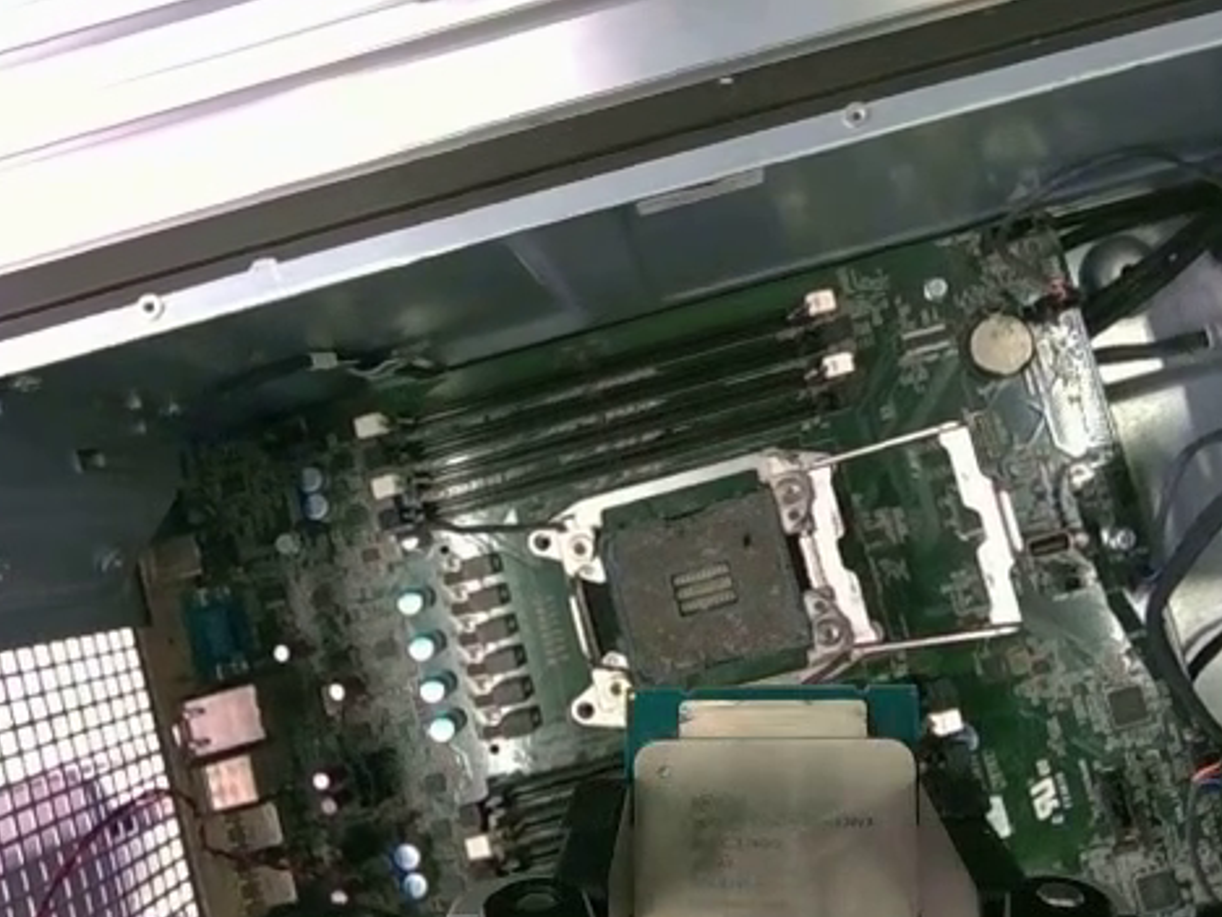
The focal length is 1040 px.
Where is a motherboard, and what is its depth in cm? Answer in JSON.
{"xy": [849, 471], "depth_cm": 33.7}
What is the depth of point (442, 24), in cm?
37.6
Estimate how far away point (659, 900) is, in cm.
15.4
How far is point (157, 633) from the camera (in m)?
0.311
